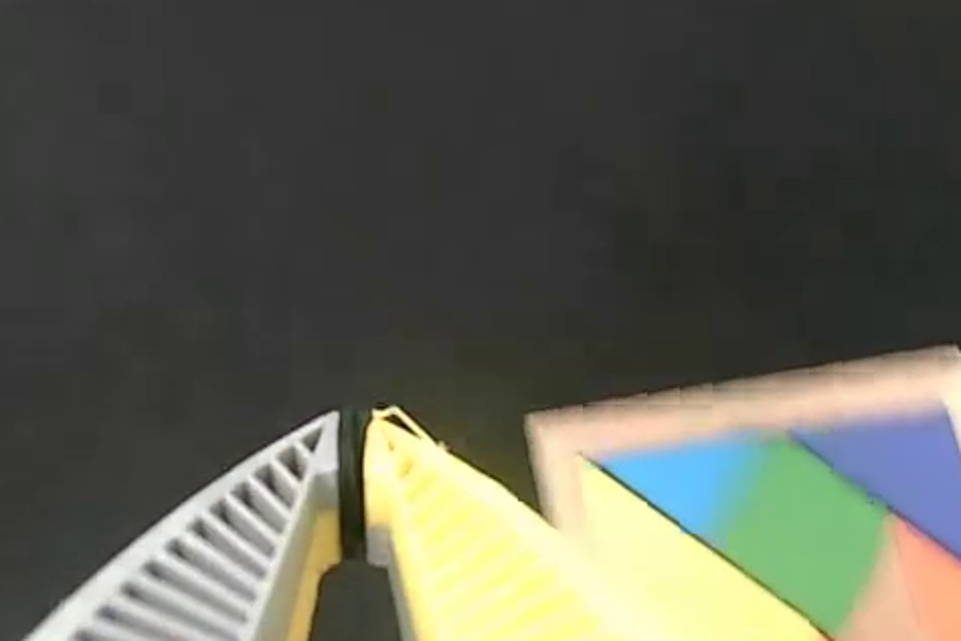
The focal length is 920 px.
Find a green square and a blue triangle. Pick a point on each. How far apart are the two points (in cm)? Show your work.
Green square: at (806, 530), depth: about 23.6 cm
Blue triangle: at (903, 460), depth: about 24.1 cm
Difference in the image plane: about 3.2 cm
Depth difference = 24.1 - 23.6 = 0.5 cm
Straight-line distance = sqrt(difference in the image plane^2 + depth difference^2) = sqrt(3.2^2 + 0.5^2) = 3.2 cm
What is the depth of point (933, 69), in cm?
27.2
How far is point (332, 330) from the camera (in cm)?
24.5
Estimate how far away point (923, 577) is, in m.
0.233
